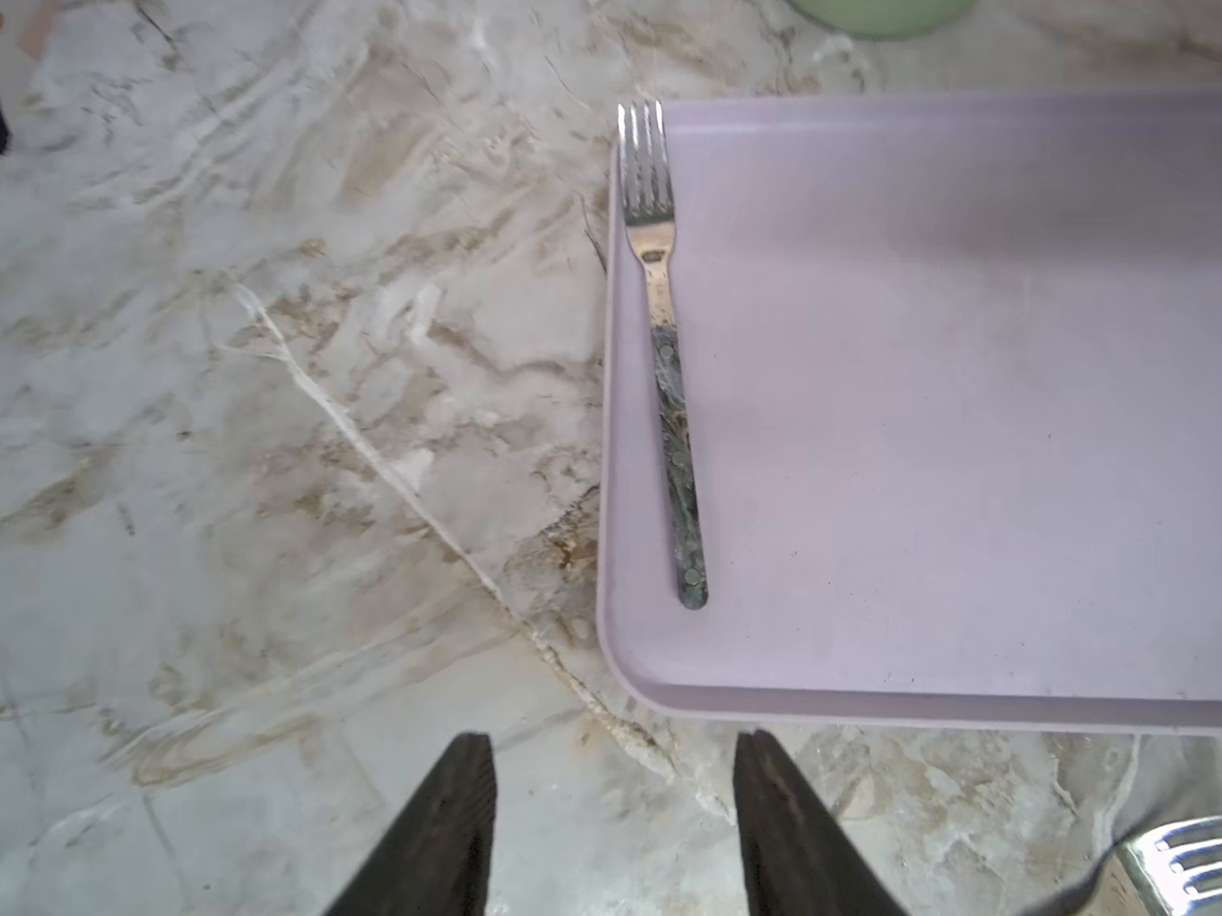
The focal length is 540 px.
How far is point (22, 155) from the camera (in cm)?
29.1
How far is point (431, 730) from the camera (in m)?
0.21
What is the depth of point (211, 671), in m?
0.22
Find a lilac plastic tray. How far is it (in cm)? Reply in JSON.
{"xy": [1038, 321], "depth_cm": 24.4}
